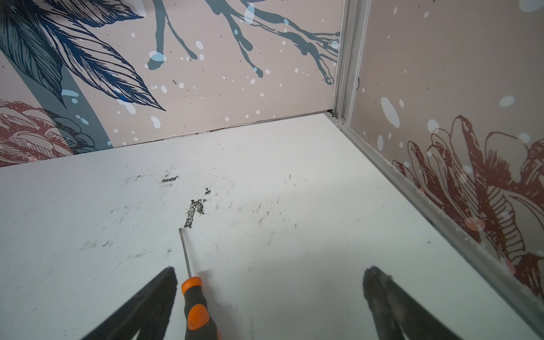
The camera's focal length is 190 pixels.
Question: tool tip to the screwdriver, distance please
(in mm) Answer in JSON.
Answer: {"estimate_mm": 99}

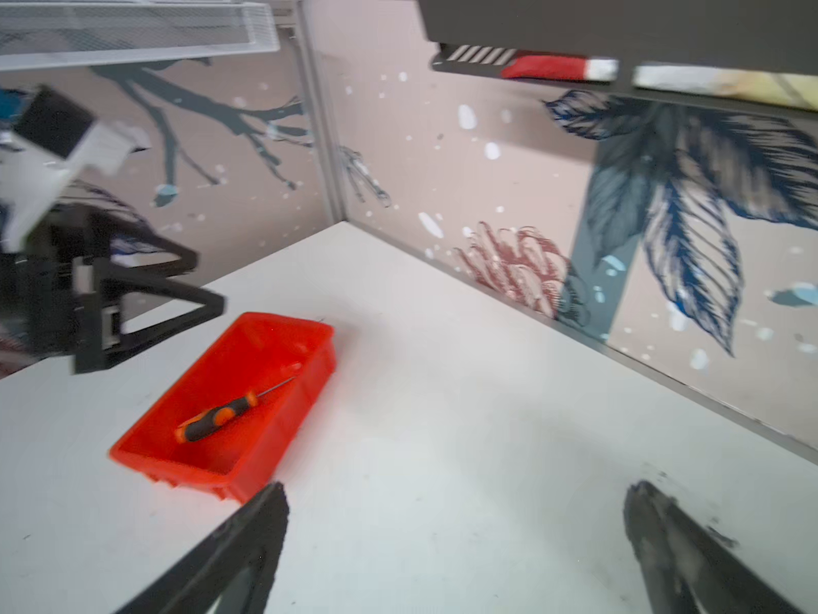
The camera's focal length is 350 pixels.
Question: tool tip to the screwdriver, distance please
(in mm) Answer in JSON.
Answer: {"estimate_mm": 401}

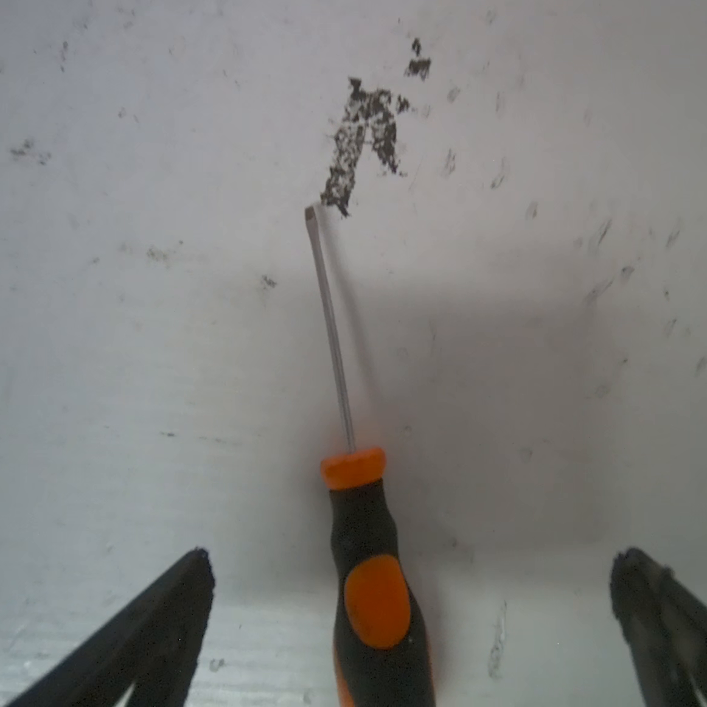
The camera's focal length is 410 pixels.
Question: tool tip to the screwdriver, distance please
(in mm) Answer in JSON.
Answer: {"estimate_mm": 23}

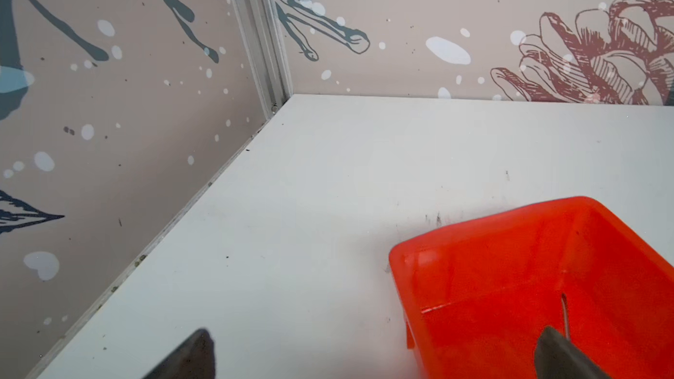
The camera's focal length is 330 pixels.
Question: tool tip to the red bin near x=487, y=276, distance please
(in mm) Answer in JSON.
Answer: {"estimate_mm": 135}

